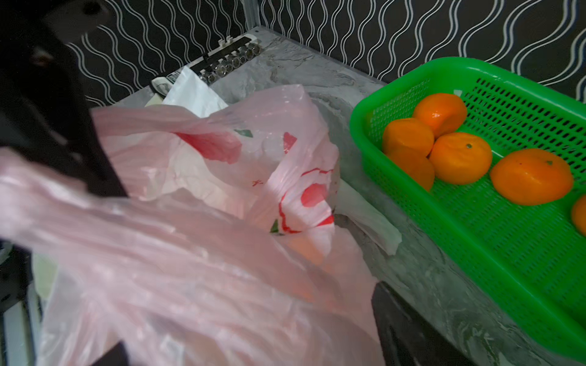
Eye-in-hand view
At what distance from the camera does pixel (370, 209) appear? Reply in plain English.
From where the picture was taken, pixel (370, 209) is about 32.5 cm away.
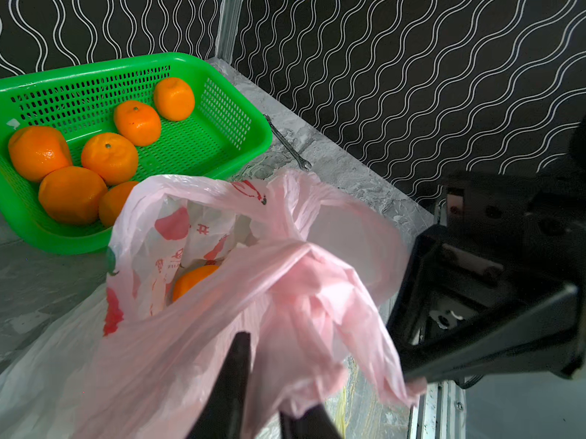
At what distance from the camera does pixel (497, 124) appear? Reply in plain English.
From where the picture was taken, pixel (497, 124) is about 55.0 cm away.
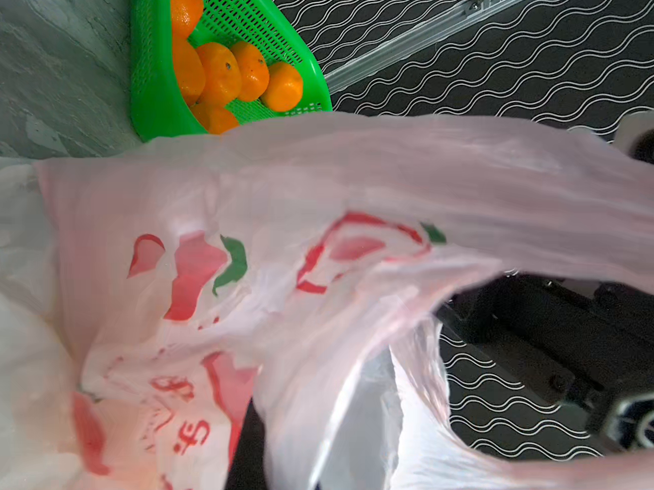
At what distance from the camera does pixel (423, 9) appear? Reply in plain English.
From where the picture was taken, pixel (423, 9) is about 70.9 cm away.
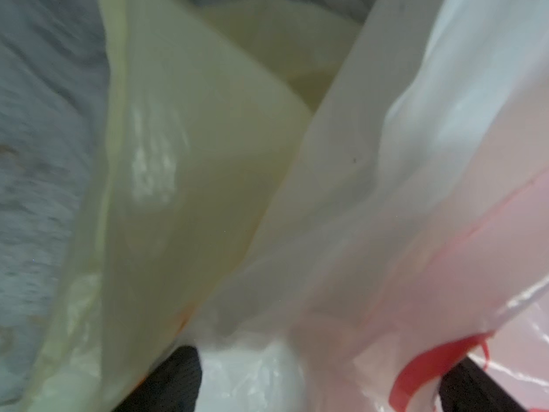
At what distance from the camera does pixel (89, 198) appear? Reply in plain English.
From where the picture was taken, pixel (89, 198) is about 13.9 cm away.
